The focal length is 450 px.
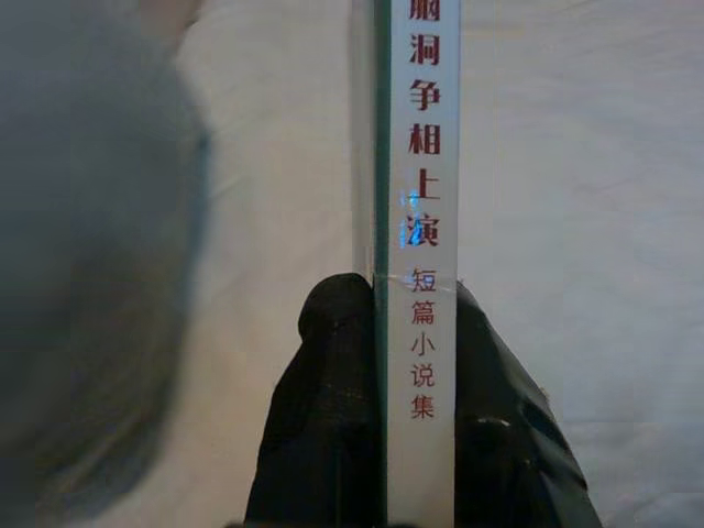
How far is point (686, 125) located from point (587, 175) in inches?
4.53

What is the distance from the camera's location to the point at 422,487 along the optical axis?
0.198ft

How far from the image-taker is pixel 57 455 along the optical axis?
9.15 inches

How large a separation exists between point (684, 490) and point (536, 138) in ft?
0.95

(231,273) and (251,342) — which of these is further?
(231,273)

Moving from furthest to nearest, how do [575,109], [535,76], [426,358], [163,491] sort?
[535,76] > [575,109] > [163,491] > [426,358]

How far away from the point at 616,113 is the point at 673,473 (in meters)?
0.32

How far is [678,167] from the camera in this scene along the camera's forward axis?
0.36 m

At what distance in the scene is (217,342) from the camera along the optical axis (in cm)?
30.3

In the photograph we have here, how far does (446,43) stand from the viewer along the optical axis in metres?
0.07

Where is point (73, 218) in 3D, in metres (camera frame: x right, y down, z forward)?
(-0.144, -0.025, 0.227)

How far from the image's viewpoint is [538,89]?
468 mm

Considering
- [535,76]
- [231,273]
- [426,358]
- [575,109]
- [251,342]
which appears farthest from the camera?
[535,76]

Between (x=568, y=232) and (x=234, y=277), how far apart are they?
250 millimetres

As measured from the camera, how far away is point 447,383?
62mm

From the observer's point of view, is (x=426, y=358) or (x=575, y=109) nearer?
(x=426, y=358)

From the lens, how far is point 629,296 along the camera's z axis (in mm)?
291

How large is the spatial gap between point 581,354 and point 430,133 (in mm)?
253

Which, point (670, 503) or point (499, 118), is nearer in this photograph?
point (670, 503)

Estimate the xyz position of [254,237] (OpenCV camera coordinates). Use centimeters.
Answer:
(-8.3, -2.4, 36.7)

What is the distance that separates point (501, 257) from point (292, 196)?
0.604ft

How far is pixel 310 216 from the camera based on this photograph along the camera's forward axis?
37.5 cm

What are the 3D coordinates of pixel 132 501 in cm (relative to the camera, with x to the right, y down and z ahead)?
(-12.5, 13.1, 25.0)
